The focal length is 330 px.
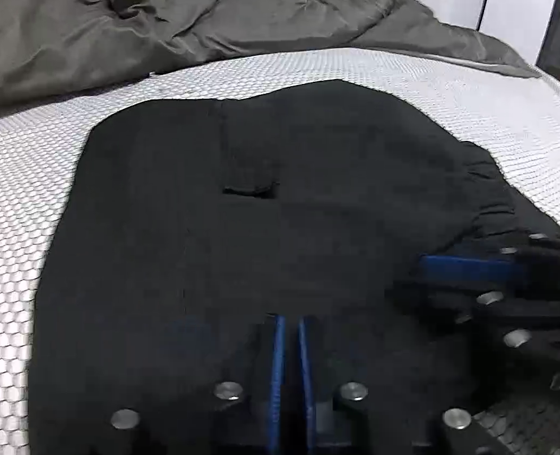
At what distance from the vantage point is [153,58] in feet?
1.368

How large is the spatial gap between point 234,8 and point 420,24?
1.385 feet

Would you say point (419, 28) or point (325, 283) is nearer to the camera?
point (325, 283)

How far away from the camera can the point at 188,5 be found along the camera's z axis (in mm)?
455

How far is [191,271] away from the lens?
6.85 inches

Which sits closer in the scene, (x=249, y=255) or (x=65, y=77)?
(x=249, y=255)

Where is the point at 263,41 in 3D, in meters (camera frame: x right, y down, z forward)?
(-0.030, -0.310, 0.489)

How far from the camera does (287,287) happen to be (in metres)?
0.170

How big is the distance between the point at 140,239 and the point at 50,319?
0.073 m

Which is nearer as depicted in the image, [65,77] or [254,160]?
[254,160]

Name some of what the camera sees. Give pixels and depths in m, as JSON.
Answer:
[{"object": "crumpled grey duvet", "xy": [124, 8], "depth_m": 0.432}, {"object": "black pants", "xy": [244, 225], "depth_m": 0.198}]

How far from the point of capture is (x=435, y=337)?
14.4cm

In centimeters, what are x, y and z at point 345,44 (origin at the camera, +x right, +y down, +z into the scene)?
(12.4, -36.0, 56.8)

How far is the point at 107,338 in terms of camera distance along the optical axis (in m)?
0.139

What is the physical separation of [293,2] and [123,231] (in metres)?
0.586

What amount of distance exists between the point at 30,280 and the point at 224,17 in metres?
0.503

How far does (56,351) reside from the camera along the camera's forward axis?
0.129m

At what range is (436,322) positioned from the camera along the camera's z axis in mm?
150
